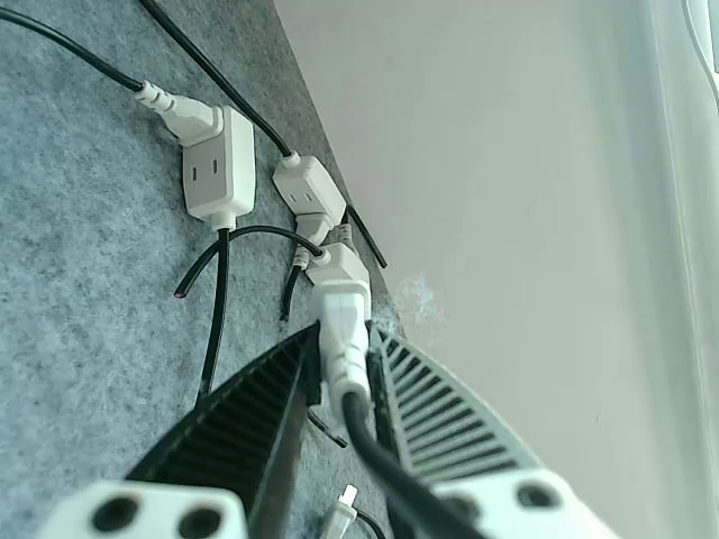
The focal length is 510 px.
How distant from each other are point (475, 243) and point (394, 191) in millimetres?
80

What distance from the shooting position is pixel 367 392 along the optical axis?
0.352ft

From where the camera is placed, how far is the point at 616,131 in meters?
0.355

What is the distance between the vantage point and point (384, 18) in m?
0.358

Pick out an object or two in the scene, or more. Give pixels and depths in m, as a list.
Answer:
- empty two-slot socket (219,163): 0.223 m
- white plug (339,294): 0.131 m

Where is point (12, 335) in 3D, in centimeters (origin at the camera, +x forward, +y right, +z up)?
(14.8, -10.0, -1.9)

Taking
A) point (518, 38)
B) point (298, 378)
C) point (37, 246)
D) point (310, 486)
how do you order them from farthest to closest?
point (518, 38)
point (310, 486)
point (37, 246)
point (298, 378)

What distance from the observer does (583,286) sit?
421mm

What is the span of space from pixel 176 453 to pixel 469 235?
14.24 inches

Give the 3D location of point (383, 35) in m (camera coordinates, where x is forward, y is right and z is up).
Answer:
(0.363, 0.017, 0.168)

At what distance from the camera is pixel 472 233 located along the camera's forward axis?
420 millimetres

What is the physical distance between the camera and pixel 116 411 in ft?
0.573

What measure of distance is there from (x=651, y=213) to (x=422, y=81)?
0.195 m

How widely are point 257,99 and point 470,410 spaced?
270 millimetres

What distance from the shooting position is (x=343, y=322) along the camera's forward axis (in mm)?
124

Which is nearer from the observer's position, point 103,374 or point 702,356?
point 103,374

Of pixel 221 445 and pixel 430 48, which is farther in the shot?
pixel 430 48

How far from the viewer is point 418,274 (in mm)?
451
